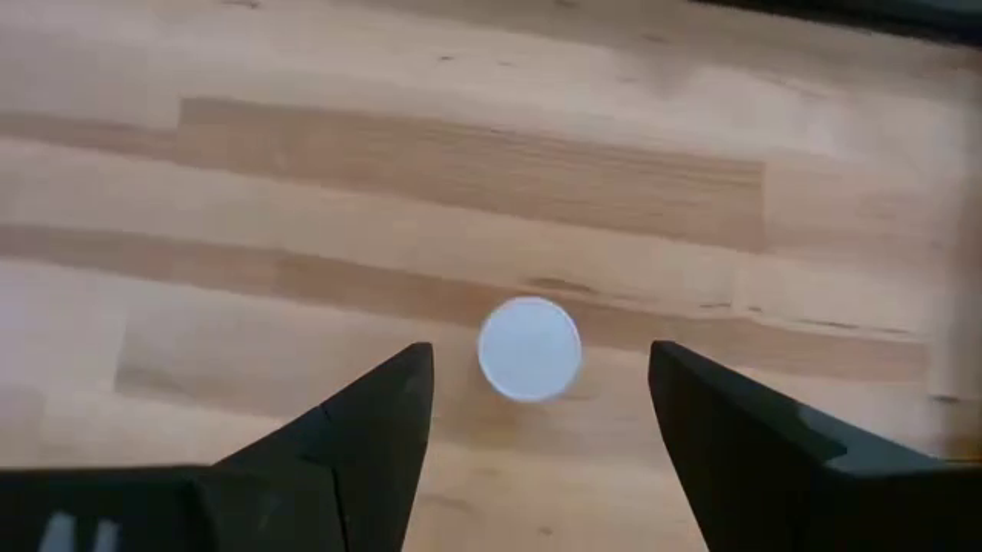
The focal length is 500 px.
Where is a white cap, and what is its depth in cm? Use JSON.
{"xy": [530, 351], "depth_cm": 12.5}
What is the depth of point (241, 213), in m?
0.19
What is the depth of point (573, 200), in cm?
19.0
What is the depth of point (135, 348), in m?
0.18
